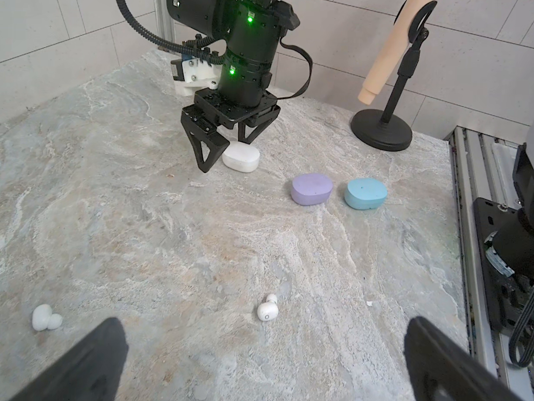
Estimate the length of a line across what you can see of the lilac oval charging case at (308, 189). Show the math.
True span ≈ 5.8 cm
Opposite edges: (291, 189), (332, 189)
Span in pixels = 332 - 291 = 41 px
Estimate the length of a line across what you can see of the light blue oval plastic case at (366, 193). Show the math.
True span ≈ 6.0 cm
Opposite edges: (345, 193), (386, 193)
Span in pixels = 386 - 345 = 41 px
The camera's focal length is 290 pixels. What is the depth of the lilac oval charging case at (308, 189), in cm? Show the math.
Depth = focal length × true span / span in pixels = 290 × 5.8 / 41 = 41.0 cm
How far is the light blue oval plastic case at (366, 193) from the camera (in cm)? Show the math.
Depth = focal length × true span / span in pixels = 290 × 6.0 / 41 = 42.4 cm
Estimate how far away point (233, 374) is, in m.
0.264
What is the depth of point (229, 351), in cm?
27.6
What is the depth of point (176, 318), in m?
0.293
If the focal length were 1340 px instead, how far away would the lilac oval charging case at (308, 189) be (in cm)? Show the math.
Depth = focal length × true span / span in pixels = 1340 × 5.8 / 41 = 189.6 cm
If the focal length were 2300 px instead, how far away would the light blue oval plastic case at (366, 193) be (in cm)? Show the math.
Depth = focal length × true span / span in pixels = 2300 × 6.0 / 41 = 336.6 cm
